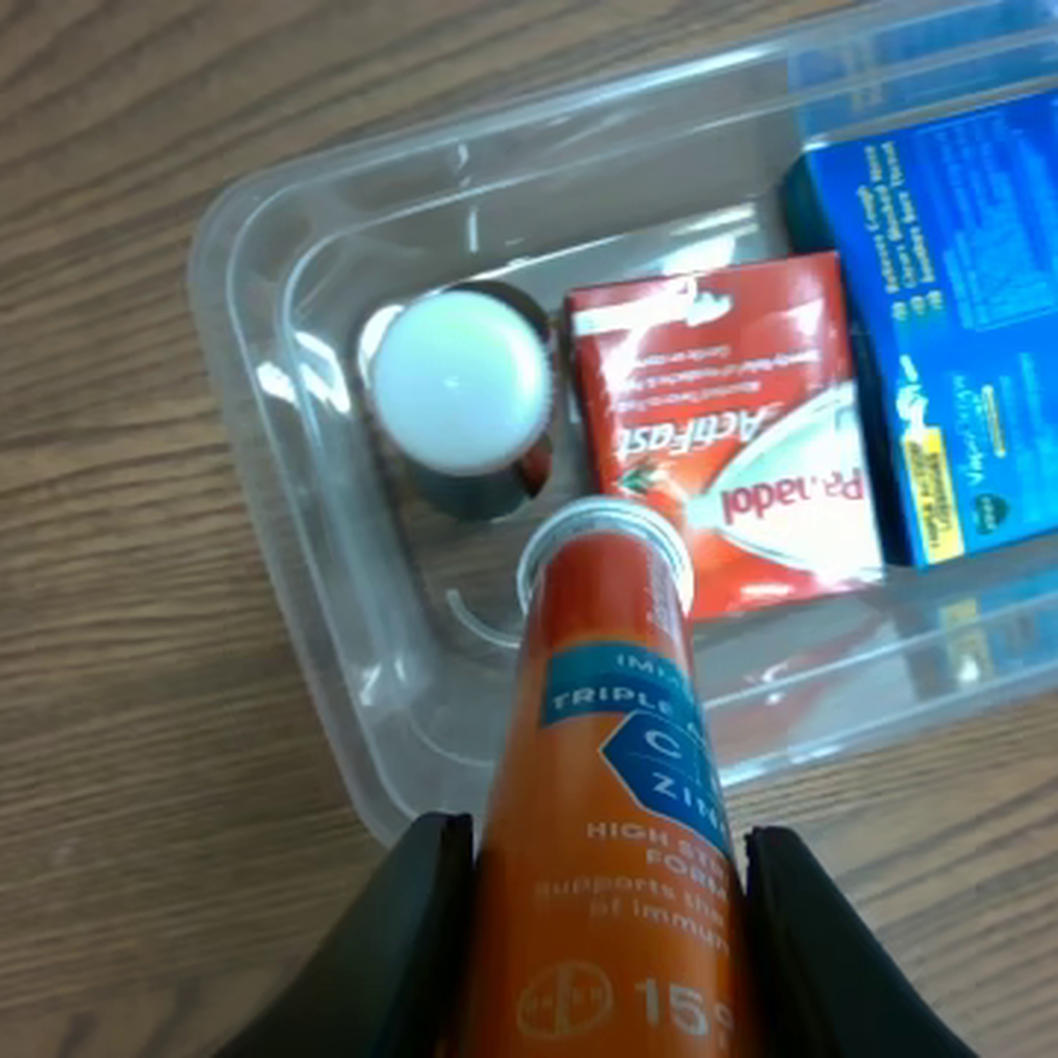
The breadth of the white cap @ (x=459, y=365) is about 3 cm.
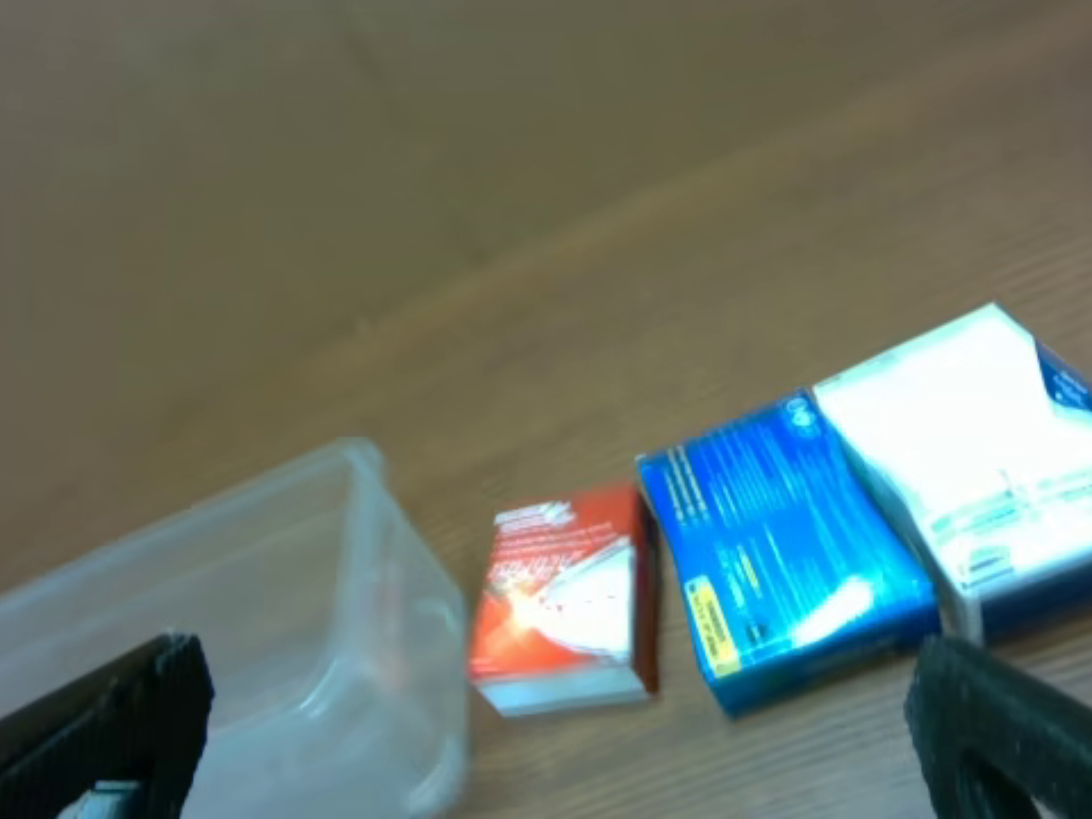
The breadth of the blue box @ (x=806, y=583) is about 8 cm.
